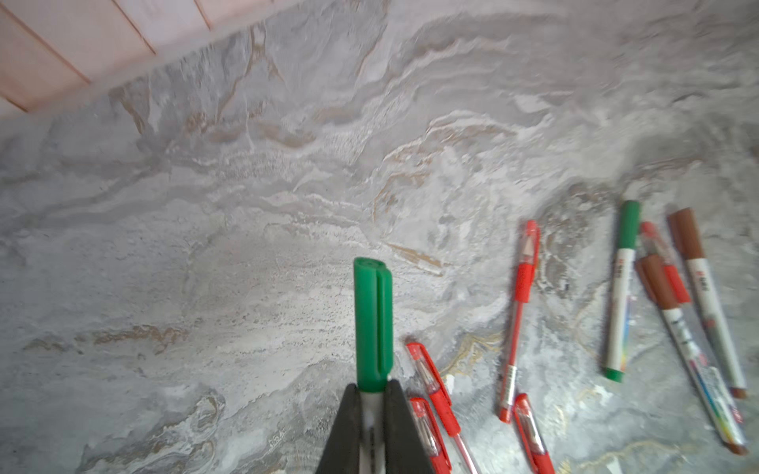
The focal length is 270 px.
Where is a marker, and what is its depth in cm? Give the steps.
Location: (631, 208)
Edges: (614, 380), (630, 200)
Apparent size = √((630 - 614)² + (380 - 200)²) = 181 px
Physical size ≈ 13.9 cm
Distance from the camera = focal length × physical size / apparent size = 270 × 13.9 / 181 = 20.7 cm
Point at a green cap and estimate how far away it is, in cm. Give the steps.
Location: (372, 279)
Edges: (372, 259), (376, 392)
Apparent size = √((376 - 372)² + (392 - 259)²) = 133 px
Physical size ≈ 3.7 cm
Distance from the camera = focal length × physical size / apparent size = 270 × 3.7 / 133 = 7.5 cm
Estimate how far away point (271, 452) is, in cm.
19.0
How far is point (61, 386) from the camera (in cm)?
19.6
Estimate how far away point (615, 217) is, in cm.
23.2
